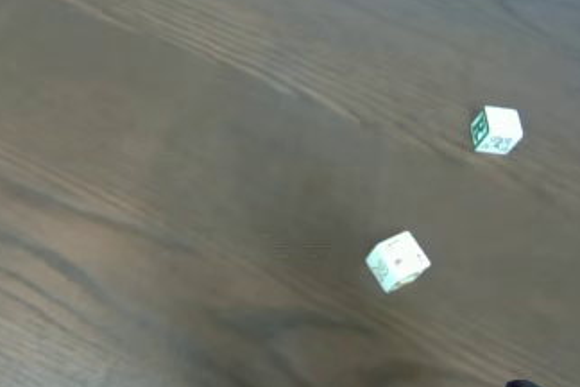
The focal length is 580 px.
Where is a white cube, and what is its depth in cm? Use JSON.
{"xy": [398, 262], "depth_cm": 42.6}
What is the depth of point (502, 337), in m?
0.433
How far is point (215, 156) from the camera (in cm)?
48.6
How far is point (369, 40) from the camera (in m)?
0.578
